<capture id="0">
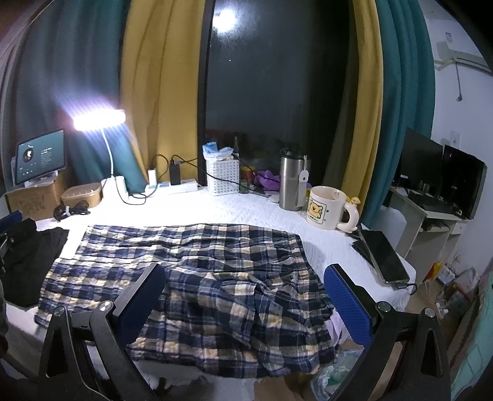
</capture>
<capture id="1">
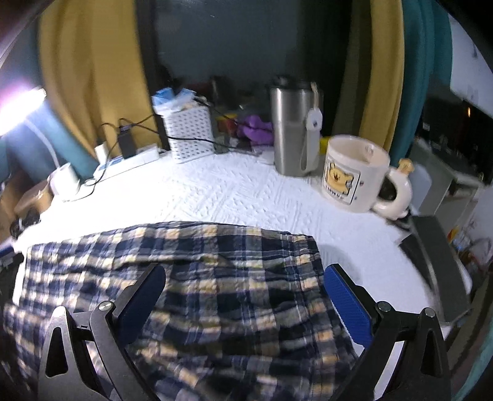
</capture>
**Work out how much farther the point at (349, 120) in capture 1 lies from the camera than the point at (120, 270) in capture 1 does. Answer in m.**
Subtracting the depth of the point at (120, 270) in capture 1 from that of the point at (349, 120) in capture 1 gives 0.307 m.

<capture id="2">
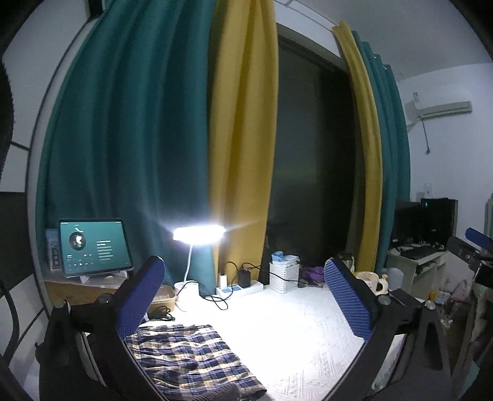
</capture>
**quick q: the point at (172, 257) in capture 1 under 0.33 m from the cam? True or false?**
True

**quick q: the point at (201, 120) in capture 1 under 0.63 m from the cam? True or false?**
True

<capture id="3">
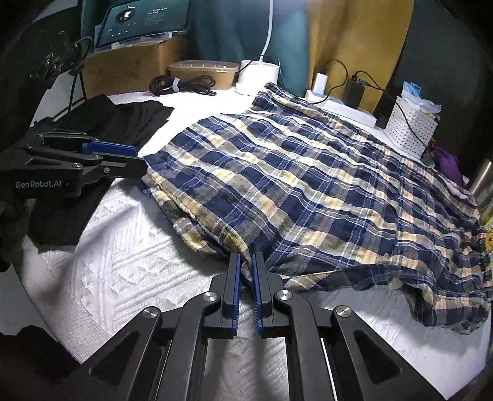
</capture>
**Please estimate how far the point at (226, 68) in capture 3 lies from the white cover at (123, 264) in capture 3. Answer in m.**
The Euclidean distance from the point at (226, 68) in capture 3 to the white cover at (123, 264) in capture 3 measures 0.404 m.

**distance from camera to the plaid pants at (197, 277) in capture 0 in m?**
The plaid pants at (197, 277) in capture 0 is at a depth of 0.225 m.

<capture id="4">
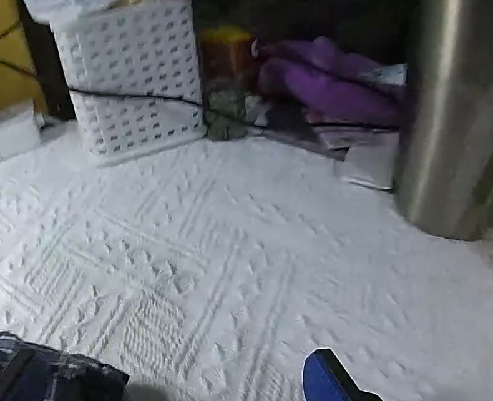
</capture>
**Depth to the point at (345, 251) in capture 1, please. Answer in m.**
The point at (345, 251) in capture 1 sits 0.194 m from the camera.

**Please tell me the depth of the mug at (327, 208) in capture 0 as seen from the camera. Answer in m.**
The estimated depth of the mug at (327, 208) in capture 0 from the camera is 0.411 m.

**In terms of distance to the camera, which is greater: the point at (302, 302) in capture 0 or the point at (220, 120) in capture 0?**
Comparing how far the point at (302, 302) in capture 0 and the point at (220, 120) in capture 0 are from the camera, the farther is the point at (220, 120) in capture 0.

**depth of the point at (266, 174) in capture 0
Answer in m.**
The range from the camera to the point at (266, 174) in capture 0 is 0.595 m.

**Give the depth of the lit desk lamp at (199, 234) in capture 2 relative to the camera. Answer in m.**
The photo places the lit desk lamp at (199, 234) in capture 2 at a depth of 0.506 m.

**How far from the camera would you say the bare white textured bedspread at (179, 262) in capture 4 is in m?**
The z-distance from the camera to the bare white textured bedspread at (179, 262) in capture 4 is 0.231 m.

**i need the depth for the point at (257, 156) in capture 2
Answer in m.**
The distance from the camera to the point at (257, 156) in capture 2 is 0.669 m.

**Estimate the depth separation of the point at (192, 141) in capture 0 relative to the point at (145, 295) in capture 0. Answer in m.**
Depth-wise, the point at (192, 141) in capture 0 exceeds the point at (145, 295) in capture 0 by 0.512 m.

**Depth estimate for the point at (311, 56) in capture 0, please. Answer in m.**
The camera depth at the point at (311, 56) in capture 0 is 0.564 m.

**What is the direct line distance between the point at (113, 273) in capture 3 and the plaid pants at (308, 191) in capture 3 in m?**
In the real scene, the point at (113, 273) in capture 3 and the plaid pants at (308, 191) in capture 3 are separated by 0.172 m, point to point.

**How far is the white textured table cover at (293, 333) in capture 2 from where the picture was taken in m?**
Measured from the camera, the white textured table cover at (293, 333) in capture 2 is 0.434 m away.

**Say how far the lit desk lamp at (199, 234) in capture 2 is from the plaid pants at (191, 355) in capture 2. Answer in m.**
Between the lit desk lamp at (199, 234) in capture 2 and the plaid pants at (191, 355) in capture 2, the distance is 0.317 m.

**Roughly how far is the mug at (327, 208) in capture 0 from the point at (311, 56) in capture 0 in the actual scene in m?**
Measured point to point, the mug at (327, 208) in capture 0 and the point at (311, 56) in capture 0 are 0.678 m apart.

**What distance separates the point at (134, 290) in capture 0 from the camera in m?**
Along the camera's viewing axis, the point at (134, 290) in capture 0 is 0.073 m out.

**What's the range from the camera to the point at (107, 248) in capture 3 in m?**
Seen from the camera, the point at (107, 248) in capture 3 lies at a depth of 0.120 m.

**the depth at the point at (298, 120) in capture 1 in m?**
The range from the camera to the point at (298, 120) in capture 1 is 0.239 m.

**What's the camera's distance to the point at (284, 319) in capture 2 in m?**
Relative to the camera, the point at (284, 319) in capture 2 sits at a depth of 0.508 m.

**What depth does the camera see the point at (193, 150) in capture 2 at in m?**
The camera sees the point at (193, 150) in capture 2 at a depth of 0.528 m.

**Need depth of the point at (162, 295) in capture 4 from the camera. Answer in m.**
The point at (162, 295) in capture 4 appears at a camera distance of 0.212 m.

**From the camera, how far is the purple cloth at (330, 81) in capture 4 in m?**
The distance from the camera to the purple cloth at (330, 81) in capture 4 comes out to 0.294 m.

